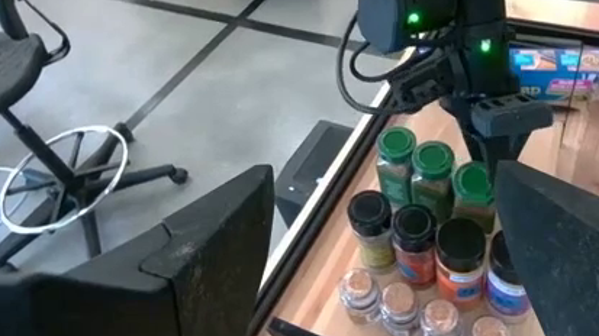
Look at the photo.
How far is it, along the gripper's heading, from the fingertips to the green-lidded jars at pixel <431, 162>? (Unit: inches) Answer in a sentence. Moving straight along its axis, the tool tip reaches the level of the green-lidded jars at pixel <431, 162> after 14 in.
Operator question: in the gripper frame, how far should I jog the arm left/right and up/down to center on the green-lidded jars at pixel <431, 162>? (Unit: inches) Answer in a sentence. The in-plane displacement from the gripper axis to the green-lidded jars at pixel <431, 162> amounts to 3 in right and 7 in down.
